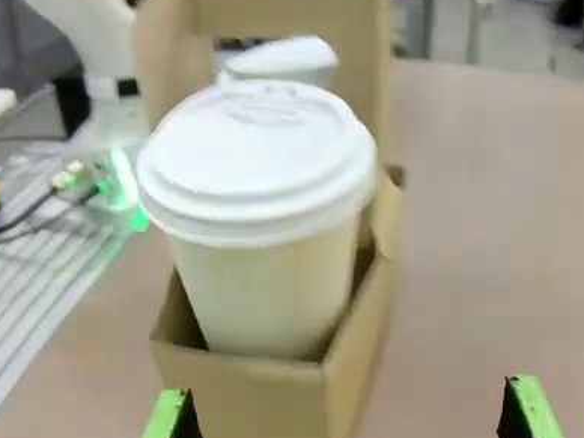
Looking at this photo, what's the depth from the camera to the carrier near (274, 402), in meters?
0.225 meters
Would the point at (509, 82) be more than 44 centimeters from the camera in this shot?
Yes
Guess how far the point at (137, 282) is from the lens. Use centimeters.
40.4 centimeters
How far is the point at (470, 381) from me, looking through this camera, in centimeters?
30.5 centimeters
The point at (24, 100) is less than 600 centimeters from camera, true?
Yes
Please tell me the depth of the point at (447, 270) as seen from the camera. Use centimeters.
39.2 centimeters
